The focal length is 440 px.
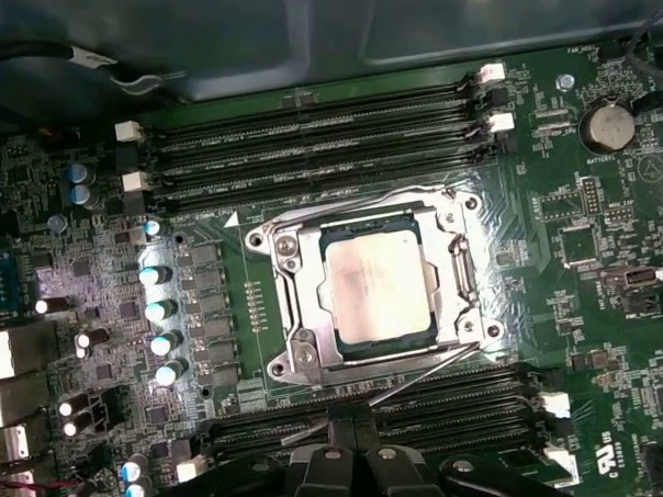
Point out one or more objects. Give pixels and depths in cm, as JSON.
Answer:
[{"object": "cpu", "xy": [377, 292], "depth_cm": 17.9}, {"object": "motherboard", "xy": [591, 270], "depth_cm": 19.3}]

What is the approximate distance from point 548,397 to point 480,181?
0.305 feet

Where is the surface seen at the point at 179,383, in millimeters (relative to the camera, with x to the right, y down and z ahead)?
(-64, 57, 182)

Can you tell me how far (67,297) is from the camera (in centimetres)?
18.0

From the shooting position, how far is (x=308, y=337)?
0.182m

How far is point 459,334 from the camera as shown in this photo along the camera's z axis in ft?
0.603

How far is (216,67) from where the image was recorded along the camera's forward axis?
0.169 metres

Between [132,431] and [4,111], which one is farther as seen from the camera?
[132,431]

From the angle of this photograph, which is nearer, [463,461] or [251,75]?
[463,461]

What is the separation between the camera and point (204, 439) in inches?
6.65

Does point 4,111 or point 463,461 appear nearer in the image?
point 463,461

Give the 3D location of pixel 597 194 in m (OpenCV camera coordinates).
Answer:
(0.118, -0.024, 0.195)

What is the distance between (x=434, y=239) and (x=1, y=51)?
160 mm

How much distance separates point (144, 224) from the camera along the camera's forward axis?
0.577 ft

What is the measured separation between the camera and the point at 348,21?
14.9 cm

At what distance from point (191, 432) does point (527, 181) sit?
0.594 feet

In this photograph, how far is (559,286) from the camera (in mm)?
192
